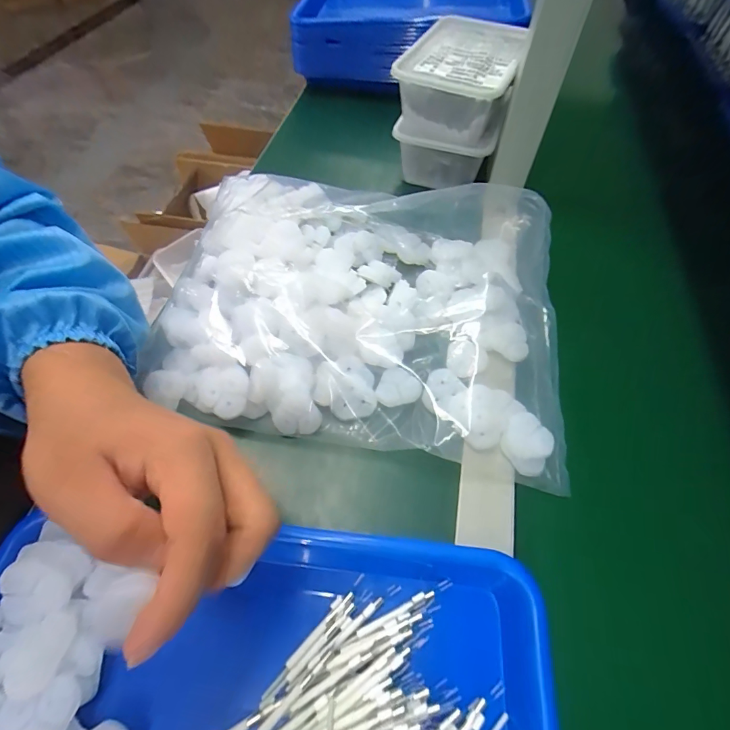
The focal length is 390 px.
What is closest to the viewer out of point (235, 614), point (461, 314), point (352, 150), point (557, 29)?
point (235, 614)

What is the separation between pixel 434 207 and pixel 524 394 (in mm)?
195

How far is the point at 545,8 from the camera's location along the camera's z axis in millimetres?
317

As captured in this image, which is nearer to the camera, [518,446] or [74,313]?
[74,313]

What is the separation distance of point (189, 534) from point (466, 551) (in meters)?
0.167

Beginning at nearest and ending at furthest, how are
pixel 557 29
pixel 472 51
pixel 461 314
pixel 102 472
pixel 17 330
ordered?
pixel 102 472
pixel 17 330
pixel 461 314
pixel 557 29
pixel 472 51

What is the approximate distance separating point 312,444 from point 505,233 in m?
0.301

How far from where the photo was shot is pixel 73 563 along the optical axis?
0.234m

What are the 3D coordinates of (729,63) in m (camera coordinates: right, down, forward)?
(0.610, -0.504, 0.660)

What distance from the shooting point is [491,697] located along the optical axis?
0.223 metres

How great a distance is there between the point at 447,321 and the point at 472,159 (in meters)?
0.244

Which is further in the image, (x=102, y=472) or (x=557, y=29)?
(x=557, y=29)

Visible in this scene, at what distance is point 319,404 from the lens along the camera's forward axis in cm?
31.7

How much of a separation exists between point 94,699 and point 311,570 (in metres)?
0.133

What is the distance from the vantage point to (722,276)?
1.902 feet

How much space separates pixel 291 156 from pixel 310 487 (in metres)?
0.524

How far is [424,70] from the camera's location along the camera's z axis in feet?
1.300

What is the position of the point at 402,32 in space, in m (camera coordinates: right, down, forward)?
(0.051, -0.450, 0.533)

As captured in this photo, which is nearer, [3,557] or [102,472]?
[102,472]

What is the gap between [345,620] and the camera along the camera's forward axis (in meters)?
0.243

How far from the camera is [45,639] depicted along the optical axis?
216 millimetres

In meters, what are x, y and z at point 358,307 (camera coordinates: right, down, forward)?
(-0.006, -0.050, 0.343)

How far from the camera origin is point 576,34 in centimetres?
33.0
